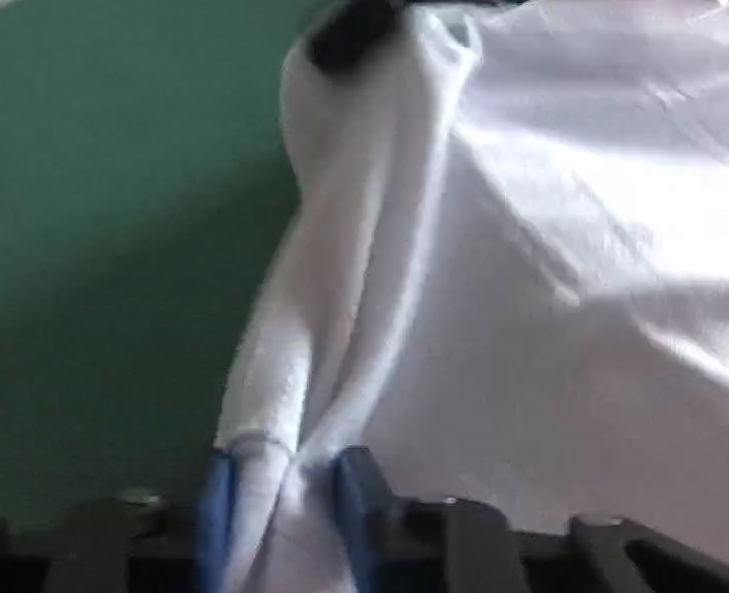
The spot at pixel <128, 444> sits 0.19 m from the camera.
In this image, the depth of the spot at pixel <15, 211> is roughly 0.26 m.
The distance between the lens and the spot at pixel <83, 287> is 0.23 m.
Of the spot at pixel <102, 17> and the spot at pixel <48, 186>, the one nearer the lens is the spot at pixel <48, 186>.
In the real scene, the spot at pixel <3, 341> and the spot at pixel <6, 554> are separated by 0.15 m, point to point.
